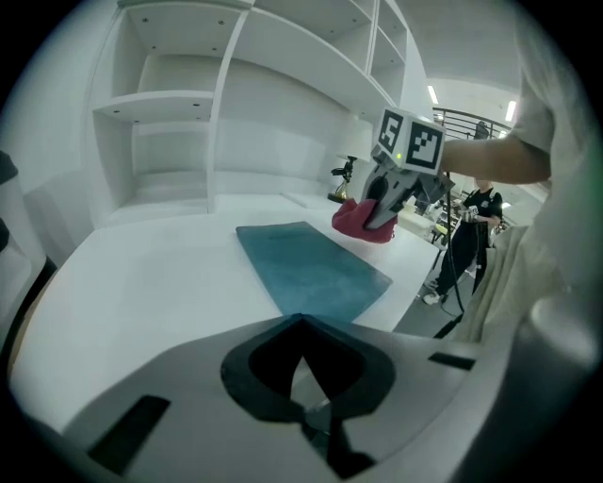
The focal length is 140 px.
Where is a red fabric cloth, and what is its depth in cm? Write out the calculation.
Location: (352, 215)
Edge pixels: (359, 238), (370, 199)
Span in the image = sqrt((370 - 359)^2 + (238 - 199)^2) = 41 px
Actual span: about 6.8 cm
Distance from the camera = focal length * actual span / span in the image = 140 * 6.8 / 41 = 23.2 cm
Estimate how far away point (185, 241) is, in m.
0.18
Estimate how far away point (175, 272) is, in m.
0.13
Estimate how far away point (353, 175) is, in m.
0.71
